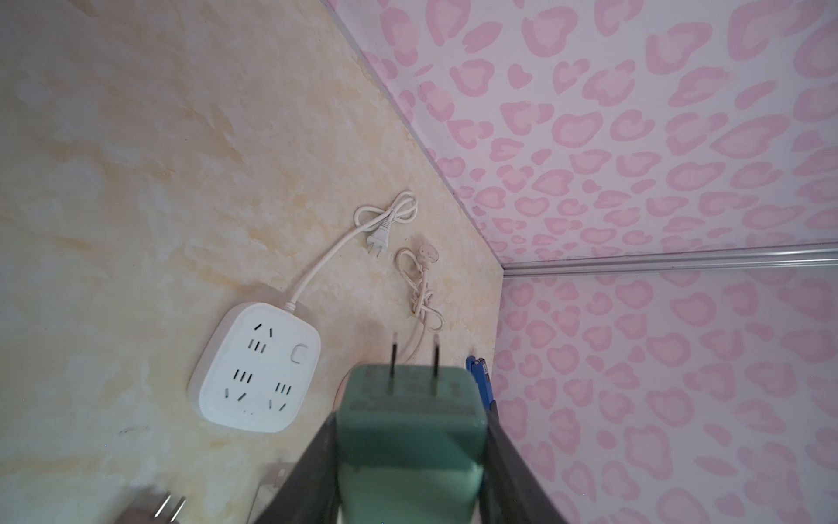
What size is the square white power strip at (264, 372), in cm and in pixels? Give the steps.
Real span ~ 10.0 cm
Endpoints: (205, 349), (307, 389)
Span in the image = sqrt((307 - 205)**2 + (389 - 349)**2) = 110 px
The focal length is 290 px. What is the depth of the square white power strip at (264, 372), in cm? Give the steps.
Depth = focal length * real span / span in the image = 290 * 10.0 / 110 = 26.4 cm
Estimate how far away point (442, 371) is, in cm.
9.5
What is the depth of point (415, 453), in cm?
8.0
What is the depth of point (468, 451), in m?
0.080
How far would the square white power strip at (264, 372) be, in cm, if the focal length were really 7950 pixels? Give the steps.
Depth = focal length * real span / span in the image = 7950 * 10.0 / 110 = 722.7 cm
